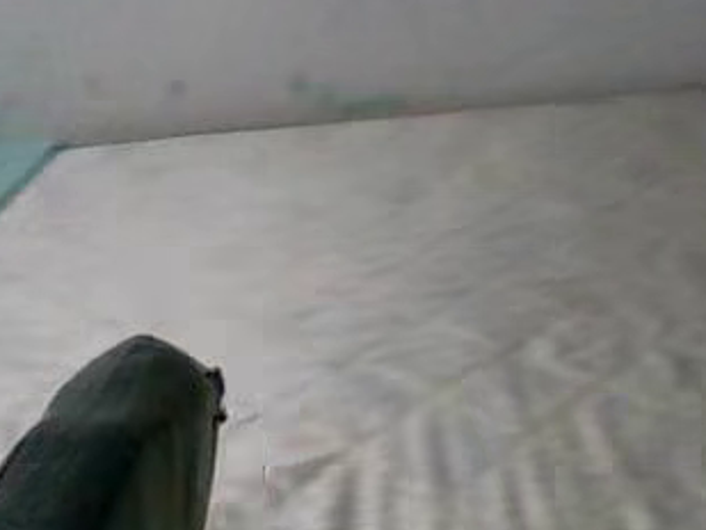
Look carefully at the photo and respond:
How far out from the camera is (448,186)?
114.9cm

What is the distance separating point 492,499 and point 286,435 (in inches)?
7.13

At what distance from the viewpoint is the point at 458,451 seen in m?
0.70

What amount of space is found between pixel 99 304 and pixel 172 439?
0.92 meters

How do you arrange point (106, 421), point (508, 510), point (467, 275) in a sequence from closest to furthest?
point (106, 421) → point (508, 510) → point (467, 275)

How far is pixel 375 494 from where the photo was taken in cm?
66.9

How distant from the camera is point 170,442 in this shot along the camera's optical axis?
84 millimetres

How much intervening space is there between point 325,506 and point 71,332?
1.266 ft

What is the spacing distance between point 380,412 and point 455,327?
0.14 m

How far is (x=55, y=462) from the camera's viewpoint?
7.2 cm

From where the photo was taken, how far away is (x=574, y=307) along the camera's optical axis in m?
0.87

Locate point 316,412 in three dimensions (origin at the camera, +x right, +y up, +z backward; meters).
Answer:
(-0.031, -0.123, -0.768)

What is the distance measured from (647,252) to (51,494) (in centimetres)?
93.8

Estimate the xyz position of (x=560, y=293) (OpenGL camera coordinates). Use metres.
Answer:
(0.199, -0.029, -0.893)

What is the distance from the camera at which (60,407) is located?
0.263 feet

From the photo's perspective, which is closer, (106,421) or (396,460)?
(106,421)

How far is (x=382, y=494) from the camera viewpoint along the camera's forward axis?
669mm

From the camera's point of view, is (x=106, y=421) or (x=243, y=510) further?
(x=243, y=510)

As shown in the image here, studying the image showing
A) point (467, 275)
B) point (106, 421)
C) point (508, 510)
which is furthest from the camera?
point (467, 275)

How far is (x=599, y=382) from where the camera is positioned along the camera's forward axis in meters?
0.76

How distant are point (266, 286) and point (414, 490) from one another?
357 mm

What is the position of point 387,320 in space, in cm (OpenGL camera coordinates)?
(3.2, -5.5, -88.3)
